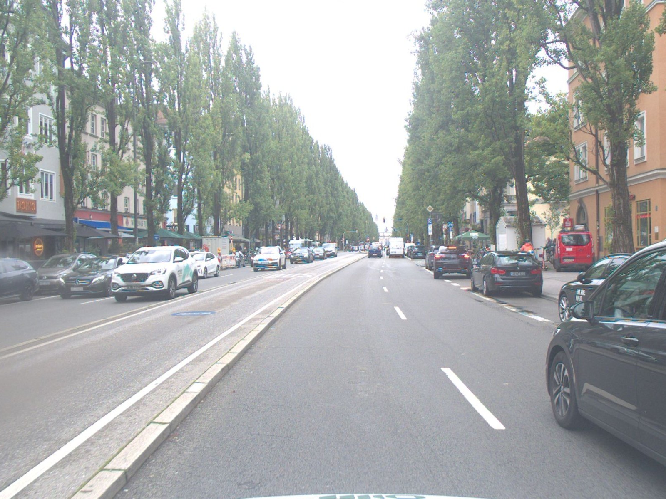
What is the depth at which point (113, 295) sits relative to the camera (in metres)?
24.4

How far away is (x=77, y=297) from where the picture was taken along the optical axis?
2395 cm

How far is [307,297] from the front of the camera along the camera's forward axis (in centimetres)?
1986

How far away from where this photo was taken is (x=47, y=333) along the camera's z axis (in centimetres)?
1324

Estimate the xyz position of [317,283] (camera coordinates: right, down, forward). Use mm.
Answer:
(-601, 1306, 26813)

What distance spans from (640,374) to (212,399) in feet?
13.5

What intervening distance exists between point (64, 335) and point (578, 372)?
922 cm

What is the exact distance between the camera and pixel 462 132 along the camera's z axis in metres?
42.3

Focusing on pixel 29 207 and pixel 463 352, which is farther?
pixel 29 207

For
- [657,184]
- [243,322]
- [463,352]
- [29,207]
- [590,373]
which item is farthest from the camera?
[29,207]

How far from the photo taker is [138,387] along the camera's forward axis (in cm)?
701

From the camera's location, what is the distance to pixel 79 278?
78.5 ft

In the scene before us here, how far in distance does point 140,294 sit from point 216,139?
4676 cm

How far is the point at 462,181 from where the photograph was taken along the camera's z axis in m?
41.8

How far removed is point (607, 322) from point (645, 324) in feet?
1.06

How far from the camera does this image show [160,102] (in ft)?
172

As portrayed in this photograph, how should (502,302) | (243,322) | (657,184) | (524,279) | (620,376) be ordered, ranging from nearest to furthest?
(620,376), (243,322), (502,302), (524,279), (657,184)

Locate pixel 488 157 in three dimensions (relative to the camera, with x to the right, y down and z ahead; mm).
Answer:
(8852, -4968, 38092)

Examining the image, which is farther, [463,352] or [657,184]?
[657,184]

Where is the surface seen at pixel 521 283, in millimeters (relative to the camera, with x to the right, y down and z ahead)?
(5890, 1019, 21005)

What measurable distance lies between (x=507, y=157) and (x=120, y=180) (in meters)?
22.7

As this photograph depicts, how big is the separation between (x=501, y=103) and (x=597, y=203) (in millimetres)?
9500

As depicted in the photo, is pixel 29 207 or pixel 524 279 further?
pixel 29 207
